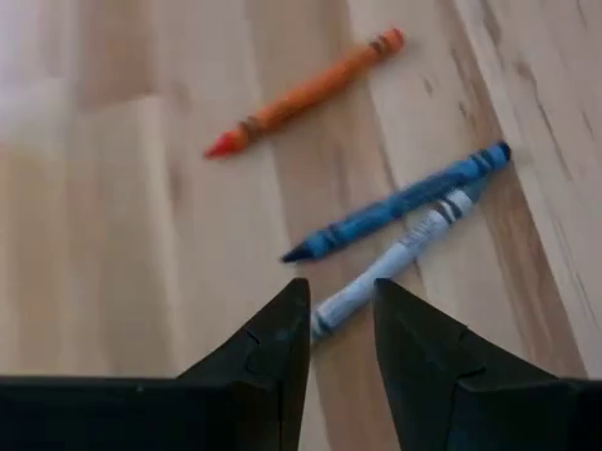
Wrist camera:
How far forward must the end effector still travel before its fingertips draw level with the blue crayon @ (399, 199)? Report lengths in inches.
In the gripper's forward direction, the gap from the tips to the blue crayon @ (399, 199) measures 1.9 inches.

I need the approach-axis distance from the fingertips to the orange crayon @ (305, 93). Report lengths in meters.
The approach-axis offset between the TCP and the orange crayon @ (305, 93) is 0.075 meters.

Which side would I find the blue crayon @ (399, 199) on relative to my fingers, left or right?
To grasp the blue crayon @ (399, 199), the jaws have to slide right.

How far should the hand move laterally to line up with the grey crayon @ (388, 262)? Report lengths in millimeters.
The side offset from the fingertips to the grey crayon @ (388, 262) works out to 18 millimeters to the right.

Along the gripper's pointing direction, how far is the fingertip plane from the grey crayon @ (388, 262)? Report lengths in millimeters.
The forward offset of the grey crayon @ (388, 262) from the gripper's fingertips along the gripper's axis is 35 millimeters.

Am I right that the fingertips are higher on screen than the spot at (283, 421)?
Yes.

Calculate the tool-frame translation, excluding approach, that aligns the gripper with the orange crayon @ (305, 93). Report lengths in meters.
The alignment correction needed for the orange crayon @ (305, 93) in the end effector's frame is 0.012 meters to the left and 0.051 meters up.

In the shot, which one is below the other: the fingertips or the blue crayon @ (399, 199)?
In the shot, the fingertips are below the blue crayon @ (399, 199).

